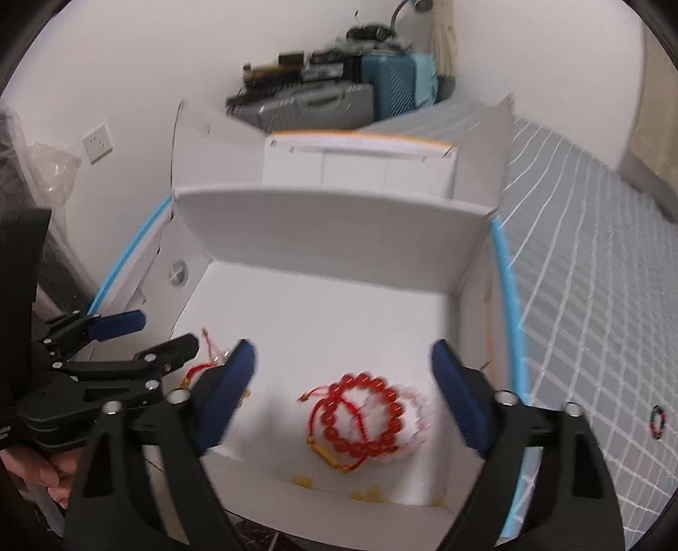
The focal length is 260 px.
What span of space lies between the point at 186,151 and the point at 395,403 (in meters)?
0.36

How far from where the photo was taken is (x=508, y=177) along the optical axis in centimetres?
53.2

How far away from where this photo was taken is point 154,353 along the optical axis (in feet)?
0.39

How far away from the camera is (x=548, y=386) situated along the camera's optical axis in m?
0.20

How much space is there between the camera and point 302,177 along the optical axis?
436 mm

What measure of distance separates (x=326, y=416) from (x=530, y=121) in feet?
4.09

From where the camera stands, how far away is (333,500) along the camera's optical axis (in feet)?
0.52

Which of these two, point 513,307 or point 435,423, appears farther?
point 435,423

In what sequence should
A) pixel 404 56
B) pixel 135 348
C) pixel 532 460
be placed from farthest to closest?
pixel 404 56, pixel 135 348, pixel 532 460

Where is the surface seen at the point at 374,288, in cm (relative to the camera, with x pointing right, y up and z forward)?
(3.2, -1.3, 29.4)

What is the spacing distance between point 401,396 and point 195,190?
0.965ft

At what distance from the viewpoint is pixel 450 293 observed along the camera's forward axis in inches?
10.88

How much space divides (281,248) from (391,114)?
0.82 metres

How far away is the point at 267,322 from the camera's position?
0.897 feet

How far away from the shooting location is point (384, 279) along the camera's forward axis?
283 mm

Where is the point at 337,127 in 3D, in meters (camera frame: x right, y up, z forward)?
(-0.029, 0.462, 0.720)

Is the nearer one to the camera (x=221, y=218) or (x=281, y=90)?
(x=221, y=218)
